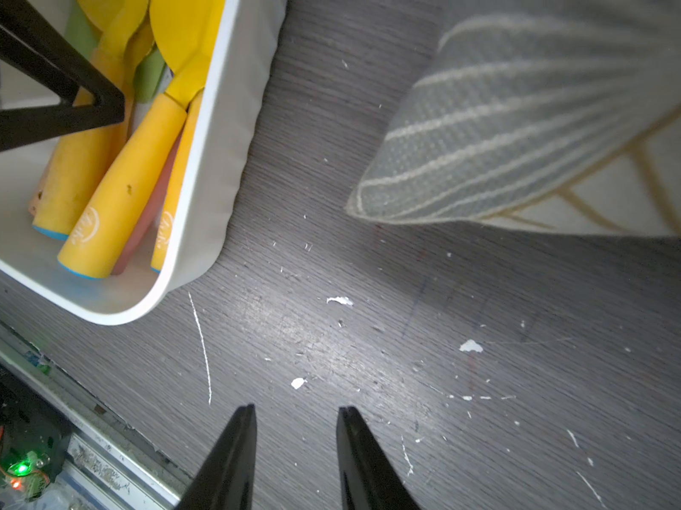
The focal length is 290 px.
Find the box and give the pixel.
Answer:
(217, 177)

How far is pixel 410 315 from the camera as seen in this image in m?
0.171

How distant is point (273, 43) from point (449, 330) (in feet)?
0.583

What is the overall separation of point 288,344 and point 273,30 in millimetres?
170

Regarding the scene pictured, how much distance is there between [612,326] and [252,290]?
193 mm

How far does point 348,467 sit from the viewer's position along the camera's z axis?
0.269 ft

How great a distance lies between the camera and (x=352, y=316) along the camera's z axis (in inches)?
6.95

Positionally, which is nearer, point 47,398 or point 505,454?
point 505,454

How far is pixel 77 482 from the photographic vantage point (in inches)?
8.99

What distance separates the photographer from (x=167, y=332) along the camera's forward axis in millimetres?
202

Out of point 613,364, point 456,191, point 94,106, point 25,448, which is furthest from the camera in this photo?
point 25,448

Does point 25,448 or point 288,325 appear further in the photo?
point 25,448

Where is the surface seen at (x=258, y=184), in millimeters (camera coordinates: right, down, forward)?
(-54, -42, 179)

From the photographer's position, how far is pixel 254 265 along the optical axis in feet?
0.605

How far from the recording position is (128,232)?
5.98 inches

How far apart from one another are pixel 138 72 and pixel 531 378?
0.933 feet

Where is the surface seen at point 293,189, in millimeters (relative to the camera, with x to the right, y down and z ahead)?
(-30, -38, 175)

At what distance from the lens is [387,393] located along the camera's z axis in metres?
0.178
